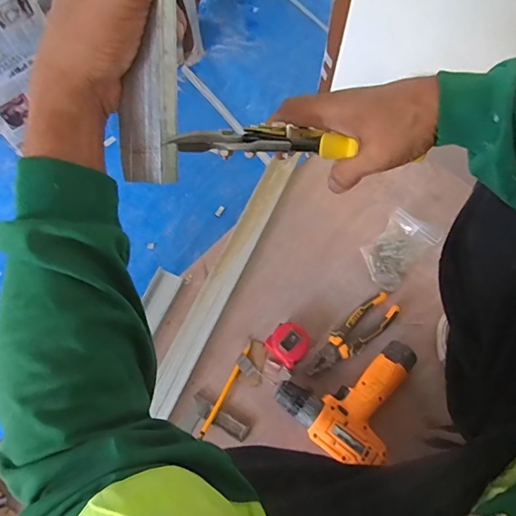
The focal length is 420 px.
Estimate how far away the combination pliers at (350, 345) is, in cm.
72.3
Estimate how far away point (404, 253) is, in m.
0.757
